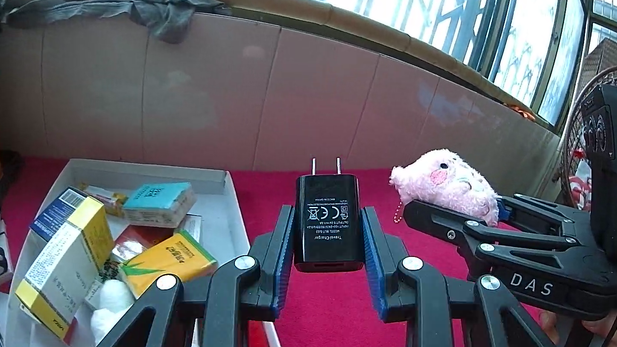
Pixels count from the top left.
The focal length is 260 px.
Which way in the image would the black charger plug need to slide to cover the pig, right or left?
right

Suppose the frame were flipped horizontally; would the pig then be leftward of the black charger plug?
yes

